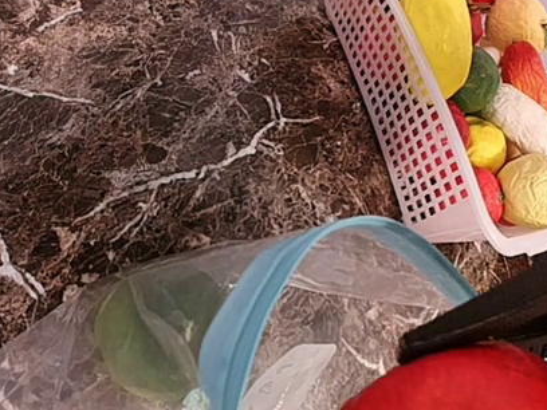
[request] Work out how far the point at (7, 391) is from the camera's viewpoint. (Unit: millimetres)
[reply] 204 millimetres.
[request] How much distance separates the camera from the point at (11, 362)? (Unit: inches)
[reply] 8.3 inches.
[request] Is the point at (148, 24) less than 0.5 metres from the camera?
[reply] Yes.
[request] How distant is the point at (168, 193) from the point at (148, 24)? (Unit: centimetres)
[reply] 14.6 centimetres.
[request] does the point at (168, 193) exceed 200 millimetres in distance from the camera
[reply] Yes.
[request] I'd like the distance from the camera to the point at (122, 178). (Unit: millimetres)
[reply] 284 millimetres.
